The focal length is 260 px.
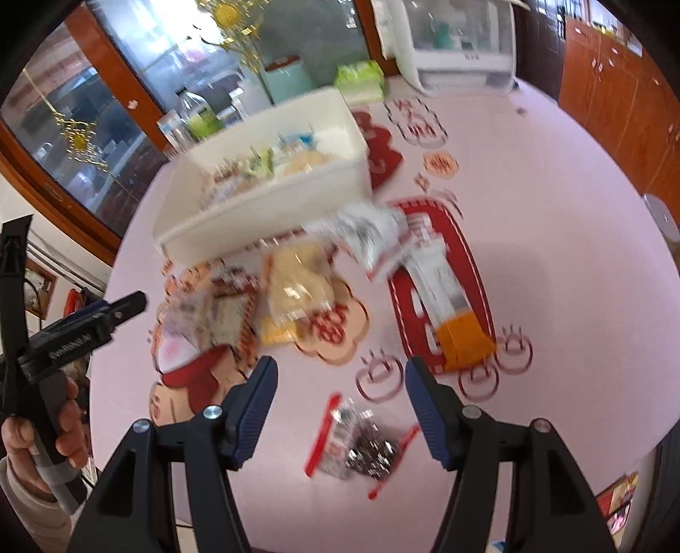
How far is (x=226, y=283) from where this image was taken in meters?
0.303

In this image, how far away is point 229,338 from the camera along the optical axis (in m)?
0.266

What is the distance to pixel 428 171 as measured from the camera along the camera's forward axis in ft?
1.046

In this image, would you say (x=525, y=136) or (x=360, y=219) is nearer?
(x=360, y=219)

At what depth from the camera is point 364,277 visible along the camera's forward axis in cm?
27.6

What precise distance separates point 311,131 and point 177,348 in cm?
42.6

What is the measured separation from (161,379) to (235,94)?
0.646 metres

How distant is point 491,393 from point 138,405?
46.9 centimetres

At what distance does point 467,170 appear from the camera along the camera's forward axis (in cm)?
30.3

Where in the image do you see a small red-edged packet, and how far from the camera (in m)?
(361, 442), 0.207 m

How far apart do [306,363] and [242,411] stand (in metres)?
0.179

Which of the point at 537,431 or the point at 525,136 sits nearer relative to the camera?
the point at 537,431

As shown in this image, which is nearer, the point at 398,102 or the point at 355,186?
the point at 355,186

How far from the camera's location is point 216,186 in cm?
36.2

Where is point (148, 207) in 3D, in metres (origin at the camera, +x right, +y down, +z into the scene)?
(-0.517, -0.230, 0.530)

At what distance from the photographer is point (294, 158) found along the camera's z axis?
1.150ft

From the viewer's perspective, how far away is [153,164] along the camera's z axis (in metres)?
1.365

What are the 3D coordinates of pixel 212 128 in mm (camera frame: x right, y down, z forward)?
(-328, -420, 508)
